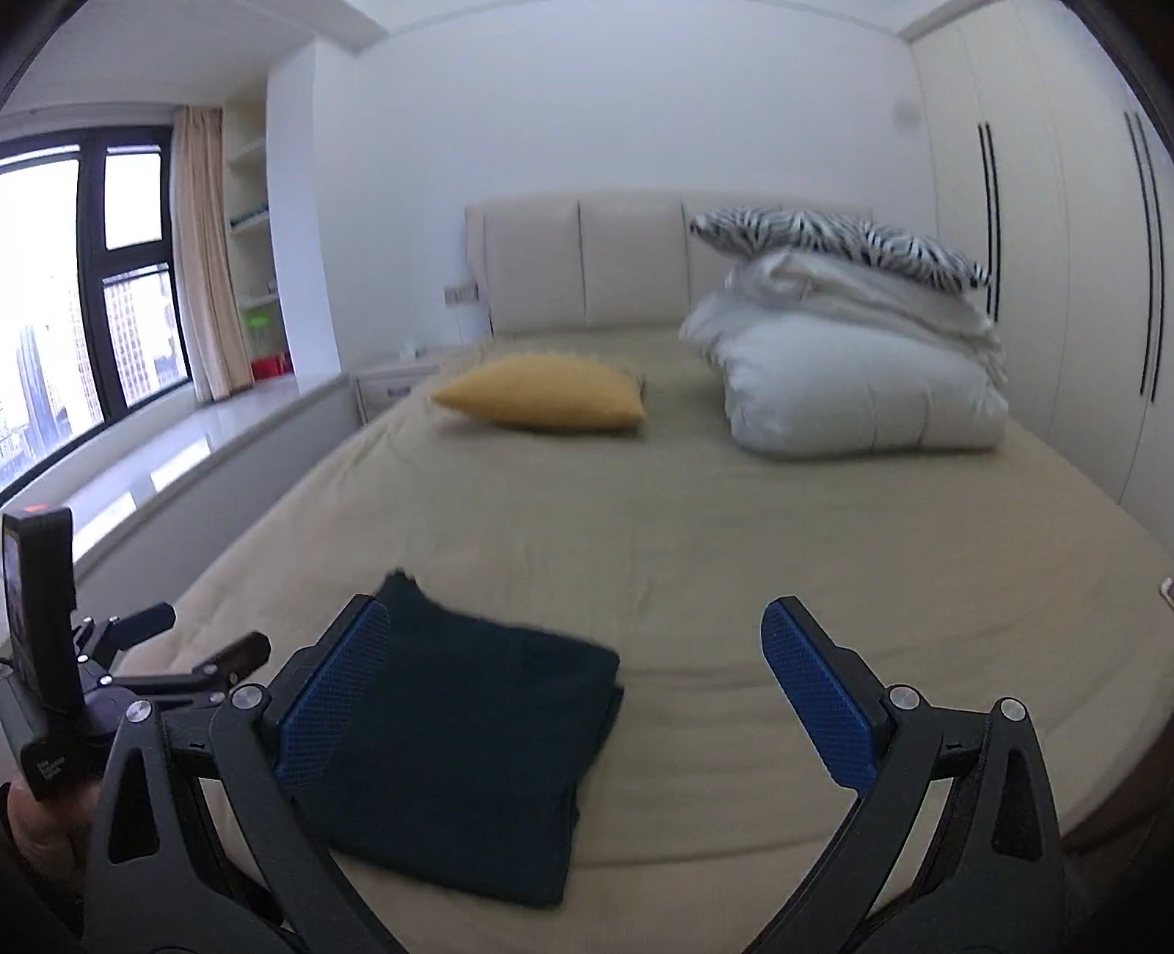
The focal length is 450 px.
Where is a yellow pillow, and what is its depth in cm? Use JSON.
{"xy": [540, 392], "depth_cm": 88.5}
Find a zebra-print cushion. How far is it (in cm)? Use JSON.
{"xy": [735, 233], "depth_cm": 80.0}
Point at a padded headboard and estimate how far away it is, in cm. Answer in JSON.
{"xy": [593, 260], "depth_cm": 176.1}
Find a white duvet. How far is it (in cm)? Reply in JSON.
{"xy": [833, 356], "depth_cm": 65.3}
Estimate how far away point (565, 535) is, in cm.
62.5
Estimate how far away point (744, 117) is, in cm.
155.5
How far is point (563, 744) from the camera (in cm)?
33.4
